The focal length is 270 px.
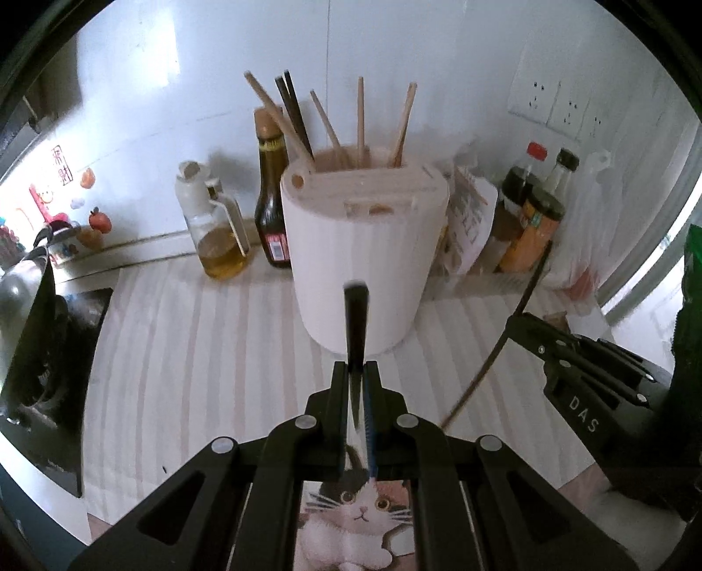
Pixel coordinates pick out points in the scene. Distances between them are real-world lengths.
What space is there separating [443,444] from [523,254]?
13.94 inches

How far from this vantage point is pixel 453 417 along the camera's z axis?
27.7 centimetres

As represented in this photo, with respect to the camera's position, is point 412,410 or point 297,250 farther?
point 412,410

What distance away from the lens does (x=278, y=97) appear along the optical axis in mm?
238

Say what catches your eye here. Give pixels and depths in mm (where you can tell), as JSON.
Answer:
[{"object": "cat-print mat", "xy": [360, 514], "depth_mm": 209}, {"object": "oil bottle", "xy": [221, 236], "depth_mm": 312}, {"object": "white utensil holder", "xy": [365, 246], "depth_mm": 179}, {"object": "knife", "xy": [357, 321]}, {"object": "black stove", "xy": [78, 366]}, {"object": "dark sauce bottle", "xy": [272, 197], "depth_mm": 288}]

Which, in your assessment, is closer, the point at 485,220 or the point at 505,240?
the point at 485,220

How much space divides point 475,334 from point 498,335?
0.04m

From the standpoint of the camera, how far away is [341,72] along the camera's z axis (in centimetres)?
22.3

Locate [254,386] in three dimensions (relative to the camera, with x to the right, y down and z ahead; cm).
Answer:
(-11.5, 10.2, 28.3)

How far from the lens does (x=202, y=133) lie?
250 mm

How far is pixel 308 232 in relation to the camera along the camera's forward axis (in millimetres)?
181

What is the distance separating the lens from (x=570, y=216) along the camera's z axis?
0.925 ft

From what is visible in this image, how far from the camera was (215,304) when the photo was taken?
33.7 centimetres

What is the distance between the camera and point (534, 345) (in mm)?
135

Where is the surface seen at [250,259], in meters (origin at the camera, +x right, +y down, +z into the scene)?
(-0.159, -0.060, 0.385)

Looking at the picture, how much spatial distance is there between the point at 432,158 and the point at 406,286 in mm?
219

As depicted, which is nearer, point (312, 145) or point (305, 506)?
point (305, 506)

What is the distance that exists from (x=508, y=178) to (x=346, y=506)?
0.47m
